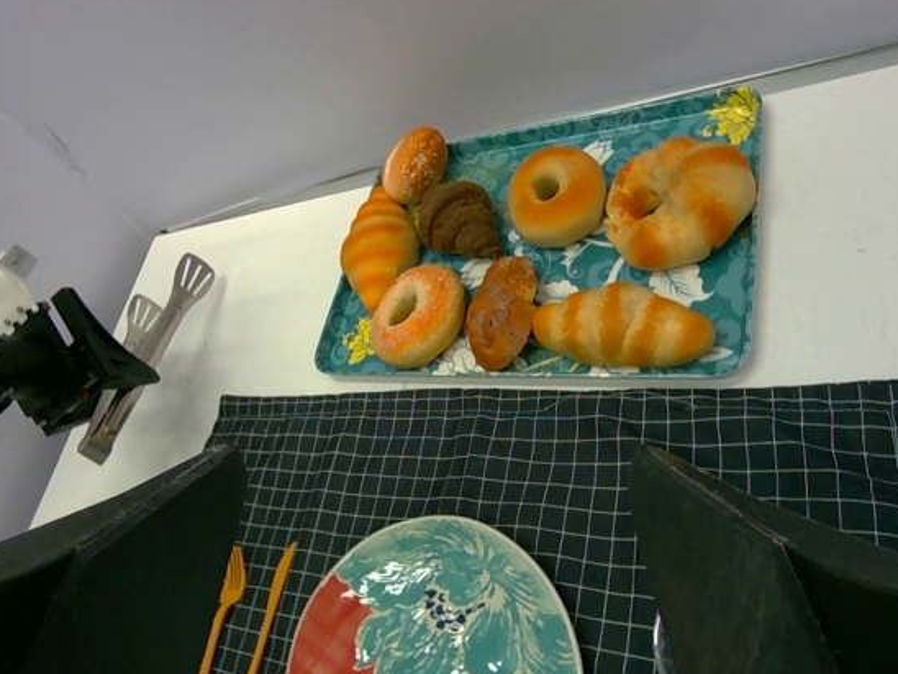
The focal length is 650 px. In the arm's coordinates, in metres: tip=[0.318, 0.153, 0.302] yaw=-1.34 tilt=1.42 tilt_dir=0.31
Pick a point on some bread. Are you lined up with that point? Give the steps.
Bread: at (618, 323)
Where the gripper would land if lowered vertically: (674, 640)
Gap right in the image ≈ 0.005 m (measured in the arm's xy plane; from this camera angle, the point appears left of the landing spot)
Gap up in the image ≈ 0.201 m
Image right, in the arm's axes = (cos(yaw), sin(yaw)) = (cos(-1.34), sin(-1.34)) = (0.229, -0.973)
Image up, in the arm's axes = (-sin(yaw), cos(yaw)) = (0.973, 0.229)
Move = gap right · image right + gap up · image up = 0.005 · (0.229, -0.973) + 0.201 · (0.973, 0.229) = (0.197, 0.041) m
Goal = tip + move = (0.318, 0.153) + (0.197, 0.041) = (0.515, 0.194) m
Distance to move = √(0.197² + 0.041²) = 0.201 m
Lined up (within 0.02 m)? 0.201 ≥ 0.02, so no
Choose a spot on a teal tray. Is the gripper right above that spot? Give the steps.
Teal tray: at (716, 289)
Where the gripper would land if lowered vertically: (674, 640)
Gap right in the image ≈ 0.073 m
Gap up in the image ≈ 0.230 m
Image right, in the arm's axes = (cos(yaw), sin(yaw)) = (cos(-1.34), sin(-1.34)) = (0.229, -0.973)
Image up, in the arm's axes = (-sin(yaw), cos(yaw)) = (0.973, 0.229)
Move = gap right · image right + gap up · image up = 0.073 · (0.229, -0.973) + 0.230 · (0.973, 0.229) = (0.241, -0.018) m
Goal = tip + move = (0.318, 0.153) + (0.241, -0.018) = (0.559, 0.135) m
Distance to move = √(0.241² + (-0.018)²) = 0.242 m
Lined up (within 0.02 m)? 0.242 ≥ 0.02, so no
